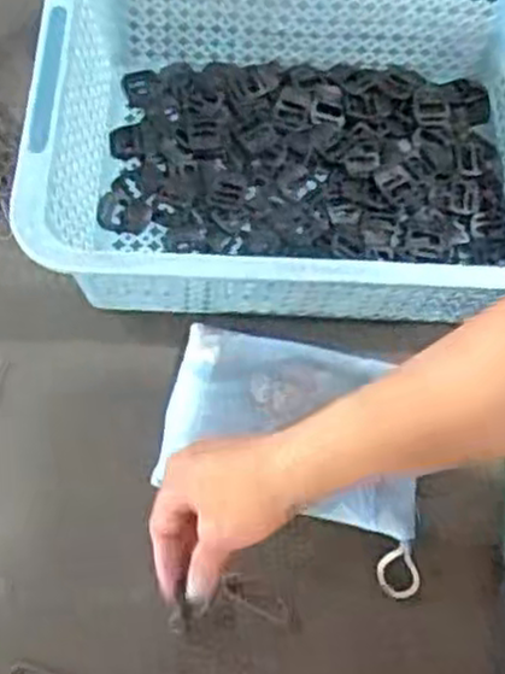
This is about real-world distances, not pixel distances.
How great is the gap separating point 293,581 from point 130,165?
0.333 meters

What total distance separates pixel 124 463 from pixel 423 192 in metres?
0.311

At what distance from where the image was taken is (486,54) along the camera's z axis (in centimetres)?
72.8

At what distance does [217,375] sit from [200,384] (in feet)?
0.041

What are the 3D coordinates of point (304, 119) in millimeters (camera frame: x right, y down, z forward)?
(42, -175, 700)

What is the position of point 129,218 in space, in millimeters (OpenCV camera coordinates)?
(-94, -91, 663)

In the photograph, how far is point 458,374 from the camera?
39.4 cm

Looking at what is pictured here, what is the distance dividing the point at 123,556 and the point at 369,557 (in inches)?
6.03

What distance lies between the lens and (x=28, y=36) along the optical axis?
0.709 metres

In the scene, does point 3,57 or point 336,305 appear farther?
point 3,57

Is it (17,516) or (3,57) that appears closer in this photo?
(17,516)

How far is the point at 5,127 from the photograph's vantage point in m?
0.690

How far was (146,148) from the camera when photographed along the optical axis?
0.686 m

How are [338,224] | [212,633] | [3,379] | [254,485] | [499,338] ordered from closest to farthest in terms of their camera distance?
[499,338]
[254,485]
[212,633]
[3,379]
[338,224]

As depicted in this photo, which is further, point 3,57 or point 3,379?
point 3,57

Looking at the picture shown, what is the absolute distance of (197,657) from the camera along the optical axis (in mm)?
531

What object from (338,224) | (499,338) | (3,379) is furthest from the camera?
(338,224)

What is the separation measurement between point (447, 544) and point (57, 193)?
0.335 m

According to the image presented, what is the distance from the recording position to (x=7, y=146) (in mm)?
686

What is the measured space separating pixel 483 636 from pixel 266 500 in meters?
0.193

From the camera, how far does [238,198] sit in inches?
26.52

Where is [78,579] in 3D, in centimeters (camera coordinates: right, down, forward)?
(-10.7, 14.7, 54.8)

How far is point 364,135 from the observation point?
704 millimetres
